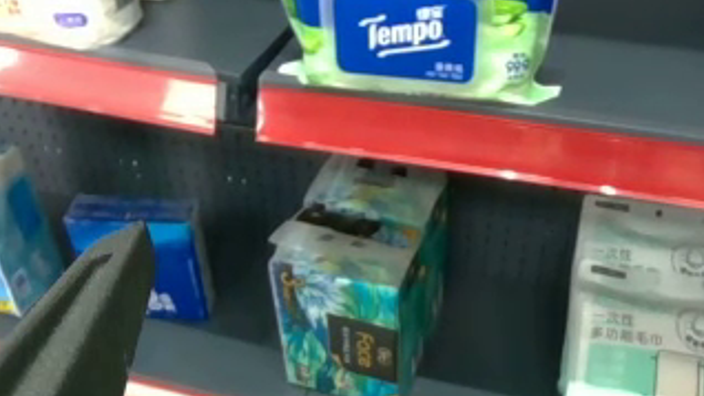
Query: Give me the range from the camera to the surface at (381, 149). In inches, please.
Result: Around 20.7 inches.
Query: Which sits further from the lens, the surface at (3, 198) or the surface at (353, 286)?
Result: Looks like the surface at (3, 198).
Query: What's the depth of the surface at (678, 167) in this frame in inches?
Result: Around 18.7 inches.
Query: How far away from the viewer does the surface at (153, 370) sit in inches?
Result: About 31.9 inches.
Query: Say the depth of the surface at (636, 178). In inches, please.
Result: I'd say 19.0 inches.
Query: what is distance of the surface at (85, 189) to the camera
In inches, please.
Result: 41.3 inches or so.
